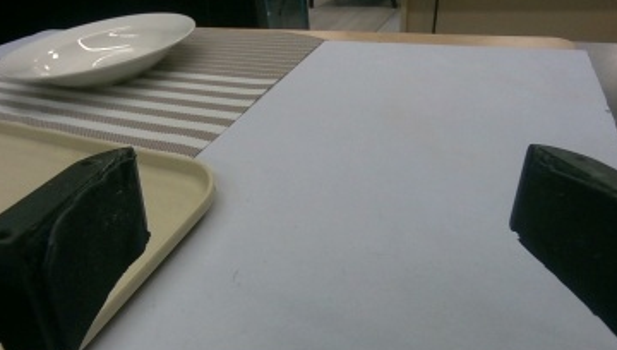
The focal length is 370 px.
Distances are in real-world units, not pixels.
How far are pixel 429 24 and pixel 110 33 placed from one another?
123.0cm

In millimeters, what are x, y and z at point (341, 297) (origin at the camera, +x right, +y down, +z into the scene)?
(15, 54, 166)

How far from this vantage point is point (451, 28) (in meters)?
1.384

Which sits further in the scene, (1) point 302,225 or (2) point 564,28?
(2) point 564,28

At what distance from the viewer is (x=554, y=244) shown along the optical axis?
0.078 metres

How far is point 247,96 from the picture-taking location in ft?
1.115

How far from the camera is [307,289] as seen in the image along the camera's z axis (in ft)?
0.562

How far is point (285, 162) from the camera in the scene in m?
0.253

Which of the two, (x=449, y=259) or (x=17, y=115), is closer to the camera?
(x=449, y=259)

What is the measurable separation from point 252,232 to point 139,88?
10.23 inches

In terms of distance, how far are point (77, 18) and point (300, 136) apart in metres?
1.027

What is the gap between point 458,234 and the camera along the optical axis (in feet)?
0.616

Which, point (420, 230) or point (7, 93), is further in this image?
point (7, 93)

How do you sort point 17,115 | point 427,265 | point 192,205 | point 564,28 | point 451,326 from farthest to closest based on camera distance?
point 564,28, point 17,115, point 192,205, point 427,265, point 451,326

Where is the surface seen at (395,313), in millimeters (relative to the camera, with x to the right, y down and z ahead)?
(36, 58, 157)

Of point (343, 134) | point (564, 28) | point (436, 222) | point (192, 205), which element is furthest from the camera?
point (564, 28)

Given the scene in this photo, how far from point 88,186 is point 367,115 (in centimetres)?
24.6

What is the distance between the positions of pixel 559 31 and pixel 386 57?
1.255 meters

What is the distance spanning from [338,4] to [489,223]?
11.673 feet

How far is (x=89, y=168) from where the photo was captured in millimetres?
75

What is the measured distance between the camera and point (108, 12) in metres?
1.071

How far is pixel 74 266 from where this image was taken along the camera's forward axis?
6.5 cm

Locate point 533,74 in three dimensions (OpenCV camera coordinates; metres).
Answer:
(0.195, -0.087, 0.323)
